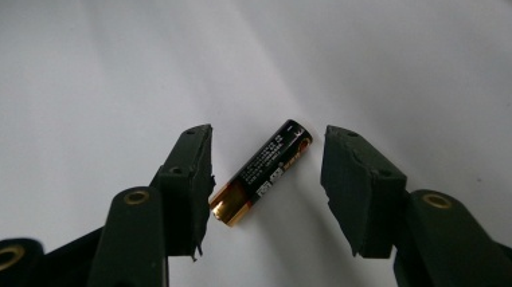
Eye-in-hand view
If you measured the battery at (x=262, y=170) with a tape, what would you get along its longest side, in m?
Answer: 0.049 meters
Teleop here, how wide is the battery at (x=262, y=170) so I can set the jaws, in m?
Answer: 0.013 meters
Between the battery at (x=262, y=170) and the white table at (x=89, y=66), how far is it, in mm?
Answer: 123 millimeters
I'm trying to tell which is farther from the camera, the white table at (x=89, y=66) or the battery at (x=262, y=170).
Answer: the white table
